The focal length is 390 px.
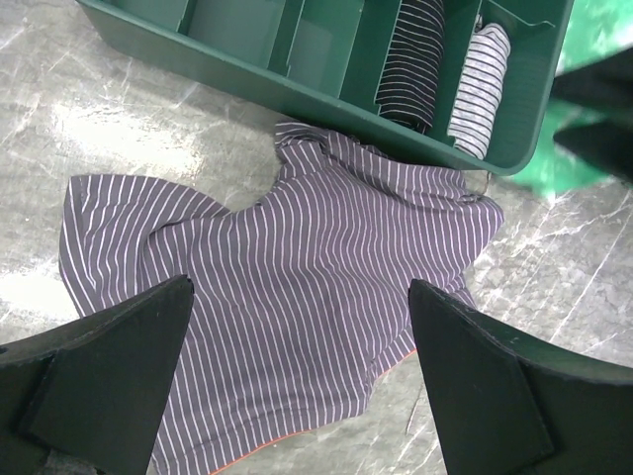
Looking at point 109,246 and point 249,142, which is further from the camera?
point 249,142

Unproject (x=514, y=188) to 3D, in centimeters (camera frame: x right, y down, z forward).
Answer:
(19.7, -5.1, 37.9)

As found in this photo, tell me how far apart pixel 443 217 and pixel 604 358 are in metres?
0.306

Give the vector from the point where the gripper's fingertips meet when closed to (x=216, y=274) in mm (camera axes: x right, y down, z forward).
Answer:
(-65, 7, 126)

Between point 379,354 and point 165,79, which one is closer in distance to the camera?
point 165,79

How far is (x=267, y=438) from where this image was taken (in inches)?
12.08

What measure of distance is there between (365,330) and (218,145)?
17.6 cm

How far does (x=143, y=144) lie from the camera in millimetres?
261

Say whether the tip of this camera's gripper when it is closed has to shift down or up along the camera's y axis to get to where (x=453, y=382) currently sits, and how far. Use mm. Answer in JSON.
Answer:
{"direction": "down", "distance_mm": 20}

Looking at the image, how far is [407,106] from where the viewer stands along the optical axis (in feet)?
0.832

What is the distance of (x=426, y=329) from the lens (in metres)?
0.126

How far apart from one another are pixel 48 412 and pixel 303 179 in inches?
8.84

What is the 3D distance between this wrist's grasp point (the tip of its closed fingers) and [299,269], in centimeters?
15.9

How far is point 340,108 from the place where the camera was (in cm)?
22.1

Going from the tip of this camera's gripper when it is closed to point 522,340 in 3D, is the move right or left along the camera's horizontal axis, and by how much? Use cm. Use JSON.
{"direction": "right", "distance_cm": 5.3}

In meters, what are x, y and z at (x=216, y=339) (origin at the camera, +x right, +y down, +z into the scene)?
(-0.074, 0.075, 0.290)

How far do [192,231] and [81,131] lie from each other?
0.095 m

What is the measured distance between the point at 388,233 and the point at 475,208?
0.242 ft

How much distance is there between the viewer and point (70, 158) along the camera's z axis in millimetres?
246

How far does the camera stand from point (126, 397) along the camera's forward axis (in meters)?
0.098

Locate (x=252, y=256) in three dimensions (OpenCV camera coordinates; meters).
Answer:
(-0.046, 0.012, 0.285)

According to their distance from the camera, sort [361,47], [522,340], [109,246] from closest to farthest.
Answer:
1. [522,340]
2. [109,246]
3. [361,47]

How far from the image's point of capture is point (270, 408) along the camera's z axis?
0.304m

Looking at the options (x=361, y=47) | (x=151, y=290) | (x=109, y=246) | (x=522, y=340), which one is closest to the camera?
(x=522, y=340)

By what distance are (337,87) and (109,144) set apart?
0.558 feet

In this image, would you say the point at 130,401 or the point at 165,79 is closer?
the point at 130,401

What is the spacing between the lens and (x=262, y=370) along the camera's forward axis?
0.303 m
